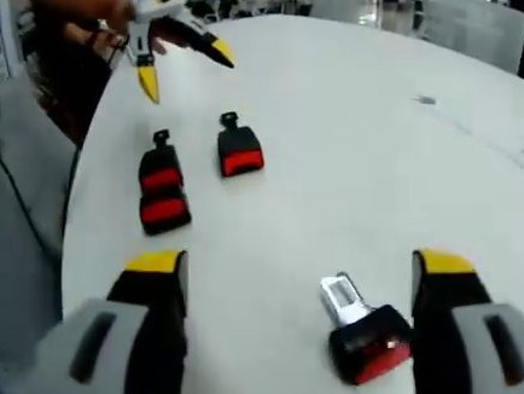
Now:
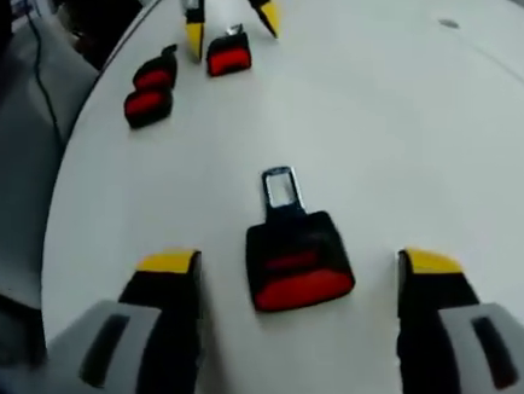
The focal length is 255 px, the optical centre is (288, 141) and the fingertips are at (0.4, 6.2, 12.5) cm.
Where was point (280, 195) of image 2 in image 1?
[341, 298]
